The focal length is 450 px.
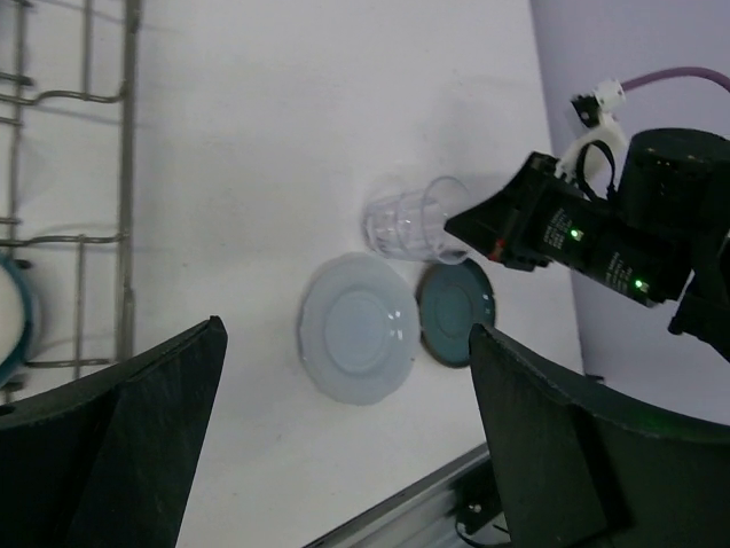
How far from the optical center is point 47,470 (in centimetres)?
6.7

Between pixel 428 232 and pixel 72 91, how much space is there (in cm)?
32.2

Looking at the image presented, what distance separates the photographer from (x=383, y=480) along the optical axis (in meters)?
0.483

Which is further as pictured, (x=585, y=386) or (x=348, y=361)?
(x=348, y=361)

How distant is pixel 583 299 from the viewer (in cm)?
77.4

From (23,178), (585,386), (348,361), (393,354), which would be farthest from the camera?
(393,354)

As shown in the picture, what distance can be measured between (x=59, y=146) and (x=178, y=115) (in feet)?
0.312

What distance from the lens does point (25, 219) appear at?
0.314 m

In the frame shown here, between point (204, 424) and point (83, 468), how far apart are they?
5.8cm

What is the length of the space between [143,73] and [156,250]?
0.482ft

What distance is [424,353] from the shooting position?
531 millimetres

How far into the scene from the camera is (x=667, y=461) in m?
0.053

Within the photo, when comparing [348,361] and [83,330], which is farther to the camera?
[348,361]

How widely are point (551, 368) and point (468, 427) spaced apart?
0.505 meters

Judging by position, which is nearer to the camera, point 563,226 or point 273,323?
point 563,226

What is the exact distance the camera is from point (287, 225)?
0.437m

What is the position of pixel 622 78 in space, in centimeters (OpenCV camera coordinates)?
(38.9, -29.5, 67.2)

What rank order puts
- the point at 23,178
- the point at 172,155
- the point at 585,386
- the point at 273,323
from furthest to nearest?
the point at 273,323, the point at 172,155, the point at 23,178, the point at 585,386

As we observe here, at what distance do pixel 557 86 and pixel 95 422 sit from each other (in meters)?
0.843

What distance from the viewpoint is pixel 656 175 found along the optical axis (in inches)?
10.99

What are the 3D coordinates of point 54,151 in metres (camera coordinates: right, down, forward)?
(-0.229, -0.090, 0.327)

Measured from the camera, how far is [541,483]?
0.090 metres

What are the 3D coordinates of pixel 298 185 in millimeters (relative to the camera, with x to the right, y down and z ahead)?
(-66, -88, 447)
